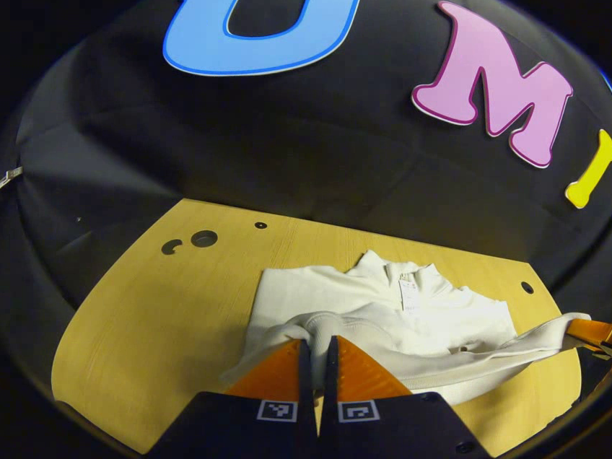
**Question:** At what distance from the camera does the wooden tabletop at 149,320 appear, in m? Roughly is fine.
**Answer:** 0.26 m.

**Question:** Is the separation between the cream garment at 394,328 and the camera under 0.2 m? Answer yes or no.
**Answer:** No.

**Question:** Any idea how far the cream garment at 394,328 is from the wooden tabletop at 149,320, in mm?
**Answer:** 373 mm.

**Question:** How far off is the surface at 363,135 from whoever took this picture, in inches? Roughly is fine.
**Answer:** 13 in.

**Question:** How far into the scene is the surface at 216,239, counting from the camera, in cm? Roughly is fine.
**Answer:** 45 cm.

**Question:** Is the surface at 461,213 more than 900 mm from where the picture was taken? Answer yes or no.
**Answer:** No.

